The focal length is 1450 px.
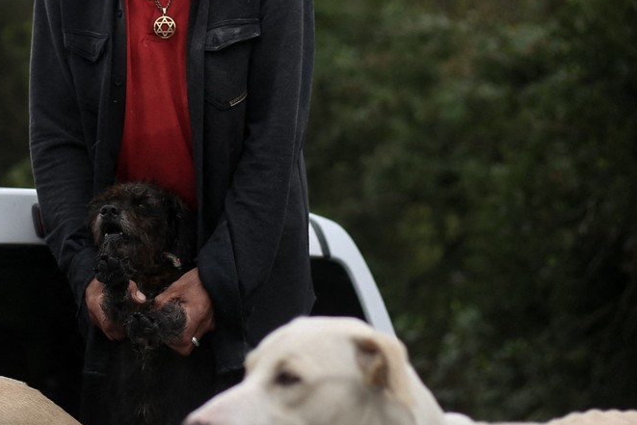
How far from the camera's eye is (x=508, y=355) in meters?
9.14

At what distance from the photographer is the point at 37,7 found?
140 inches

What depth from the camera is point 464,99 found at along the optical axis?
11712mm

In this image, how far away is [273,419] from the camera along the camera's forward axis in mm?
2120

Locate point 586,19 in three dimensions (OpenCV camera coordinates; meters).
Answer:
(1.43, -1.04, 7.88)

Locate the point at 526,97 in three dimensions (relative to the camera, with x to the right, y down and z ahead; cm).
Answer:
(134, -74, 947)

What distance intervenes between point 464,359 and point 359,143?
4.01 m

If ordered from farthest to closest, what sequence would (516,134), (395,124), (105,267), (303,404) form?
(395,124) > (516,134) > (105,267) > (303,404)

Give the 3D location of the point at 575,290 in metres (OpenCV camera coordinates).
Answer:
(1.46, 0.44, 8.42)

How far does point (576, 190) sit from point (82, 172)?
5.48 metres

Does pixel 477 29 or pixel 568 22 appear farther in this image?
pixel 477 29

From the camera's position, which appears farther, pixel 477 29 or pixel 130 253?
pixel 477 29

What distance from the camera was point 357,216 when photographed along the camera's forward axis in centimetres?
1401

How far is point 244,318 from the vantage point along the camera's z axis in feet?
10.6

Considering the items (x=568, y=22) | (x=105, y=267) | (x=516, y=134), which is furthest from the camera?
(x=516, y=134)

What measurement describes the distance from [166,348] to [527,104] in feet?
21.4

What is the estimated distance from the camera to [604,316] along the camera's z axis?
335 inches

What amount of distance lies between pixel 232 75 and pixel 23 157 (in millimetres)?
21230

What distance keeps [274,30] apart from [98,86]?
0.43m

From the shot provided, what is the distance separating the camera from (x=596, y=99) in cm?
783

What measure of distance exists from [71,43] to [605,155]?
16.0ft

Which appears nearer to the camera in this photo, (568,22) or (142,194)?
(142,194)

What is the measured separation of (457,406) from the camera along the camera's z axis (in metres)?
10.9
